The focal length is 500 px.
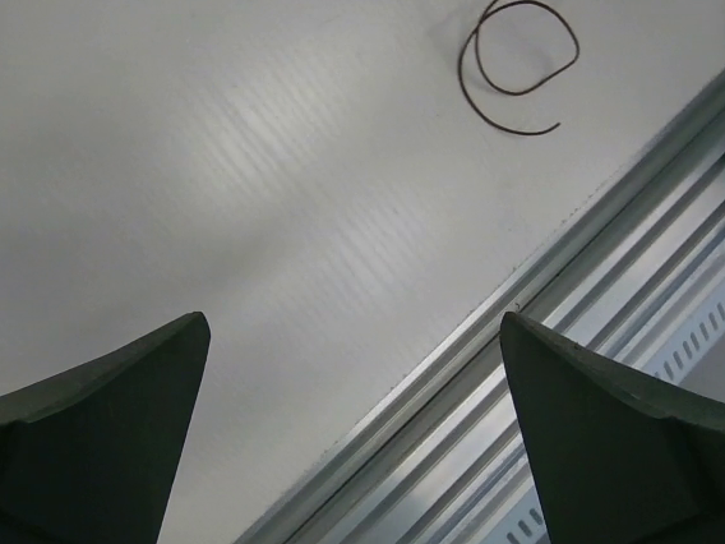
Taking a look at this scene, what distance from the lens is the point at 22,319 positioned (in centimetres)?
21.1

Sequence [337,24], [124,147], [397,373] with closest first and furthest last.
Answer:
1. [124,147]
2. [337,24]
3. [397,373]

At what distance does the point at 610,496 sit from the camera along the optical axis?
0.285 feet

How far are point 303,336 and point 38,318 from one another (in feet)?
0.391

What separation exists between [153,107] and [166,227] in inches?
2.07

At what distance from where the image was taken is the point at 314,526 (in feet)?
0.913

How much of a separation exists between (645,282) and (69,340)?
34.9 cm

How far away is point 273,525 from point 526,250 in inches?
8.37

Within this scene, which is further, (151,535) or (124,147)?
(124,147)

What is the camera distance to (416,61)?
0.257 meters

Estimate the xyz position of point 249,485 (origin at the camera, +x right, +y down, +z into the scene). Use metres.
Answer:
(-0.059, 0.112, 0.262)

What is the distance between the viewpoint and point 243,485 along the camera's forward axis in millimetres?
261

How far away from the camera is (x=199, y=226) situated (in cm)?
23.2

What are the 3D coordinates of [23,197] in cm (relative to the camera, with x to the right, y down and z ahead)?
(-14.1, -3.1, 20.4)

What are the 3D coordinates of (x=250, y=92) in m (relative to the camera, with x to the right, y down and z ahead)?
(-0.052, -0.083, 0.230)

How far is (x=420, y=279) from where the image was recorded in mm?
279

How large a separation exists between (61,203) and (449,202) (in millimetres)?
189

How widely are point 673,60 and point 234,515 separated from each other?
1.251ft

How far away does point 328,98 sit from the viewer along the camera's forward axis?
244 millimetres

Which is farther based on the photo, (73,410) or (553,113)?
(553,113)

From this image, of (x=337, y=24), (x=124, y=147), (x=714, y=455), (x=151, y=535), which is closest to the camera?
(x=714, y=455)

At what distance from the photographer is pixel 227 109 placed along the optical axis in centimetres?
22.8

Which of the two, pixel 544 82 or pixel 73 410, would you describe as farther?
pixel 544 82
